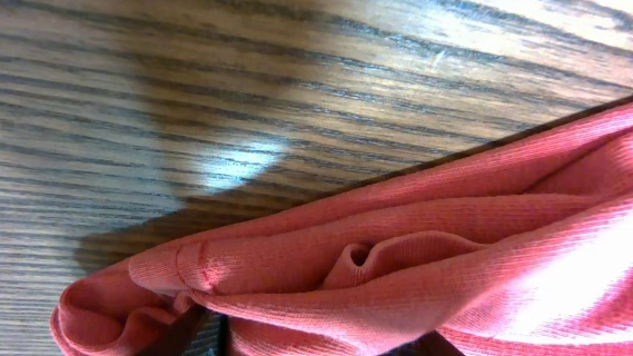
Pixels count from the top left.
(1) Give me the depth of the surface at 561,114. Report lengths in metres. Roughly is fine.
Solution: ~0.08 metres
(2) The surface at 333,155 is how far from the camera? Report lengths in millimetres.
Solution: ~77 millimetres
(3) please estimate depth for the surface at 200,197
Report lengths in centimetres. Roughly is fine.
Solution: ~8 centimetres
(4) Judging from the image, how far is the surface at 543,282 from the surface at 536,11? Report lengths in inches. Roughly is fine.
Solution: ~2 inches
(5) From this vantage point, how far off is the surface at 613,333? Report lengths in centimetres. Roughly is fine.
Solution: ~8 centimetres
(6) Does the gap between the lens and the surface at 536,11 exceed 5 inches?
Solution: Nope
